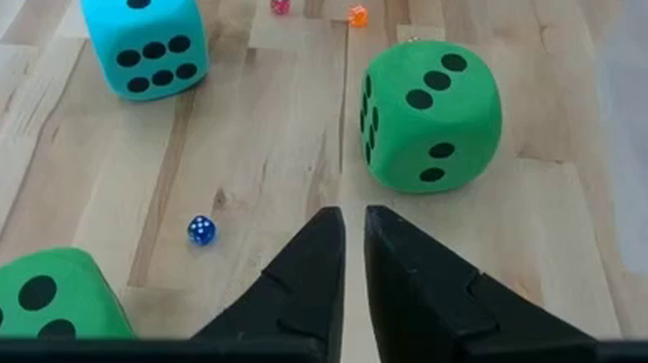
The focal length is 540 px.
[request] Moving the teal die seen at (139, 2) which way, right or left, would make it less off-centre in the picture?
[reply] right
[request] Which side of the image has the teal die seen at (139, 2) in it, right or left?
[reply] left
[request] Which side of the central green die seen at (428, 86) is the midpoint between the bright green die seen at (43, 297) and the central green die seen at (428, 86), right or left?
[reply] left
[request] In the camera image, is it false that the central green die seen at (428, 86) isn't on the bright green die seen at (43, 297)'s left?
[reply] no
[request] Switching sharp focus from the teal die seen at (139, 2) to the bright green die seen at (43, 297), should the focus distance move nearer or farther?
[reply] nearer
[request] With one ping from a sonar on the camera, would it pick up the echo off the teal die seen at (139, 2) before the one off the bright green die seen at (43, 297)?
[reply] no
